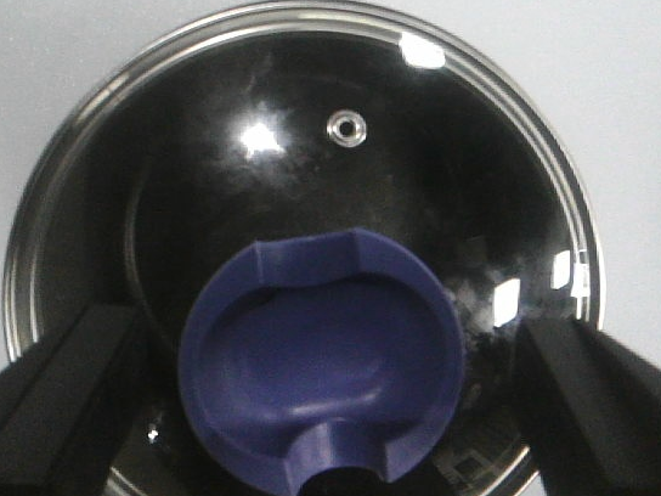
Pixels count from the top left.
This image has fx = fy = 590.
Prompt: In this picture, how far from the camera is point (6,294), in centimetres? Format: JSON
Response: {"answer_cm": 16.6}

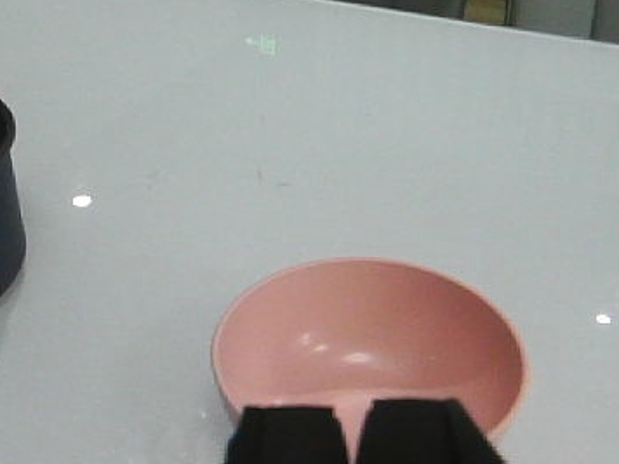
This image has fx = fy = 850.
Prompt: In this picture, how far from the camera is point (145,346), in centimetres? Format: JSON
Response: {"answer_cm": 45.2}

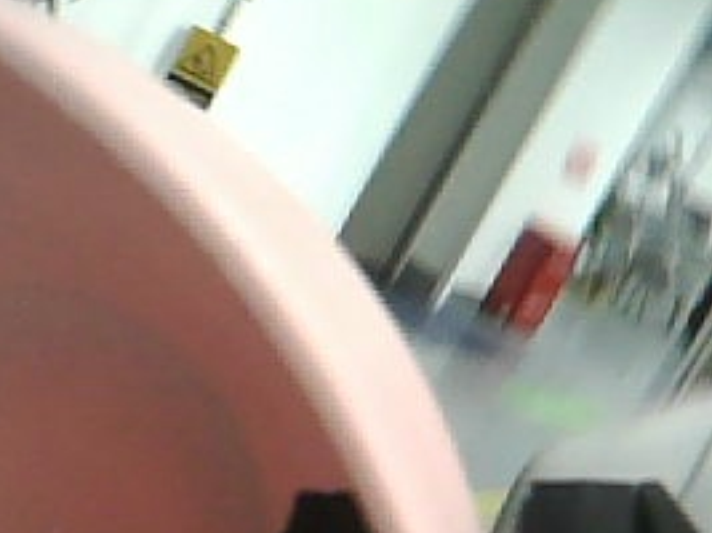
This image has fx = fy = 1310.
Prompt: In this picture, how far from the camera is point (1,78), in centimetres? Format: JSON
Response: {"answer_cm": 11.9}

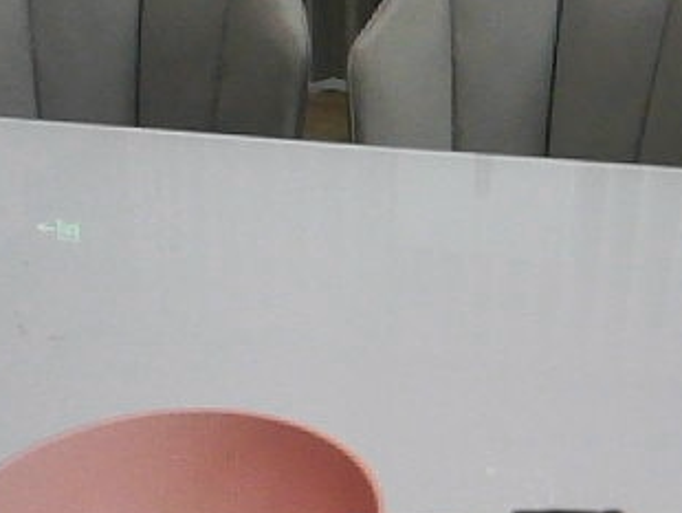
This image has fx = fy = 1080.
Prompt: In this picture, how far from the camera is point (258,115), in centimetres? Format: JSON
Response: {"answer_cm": 134.1}

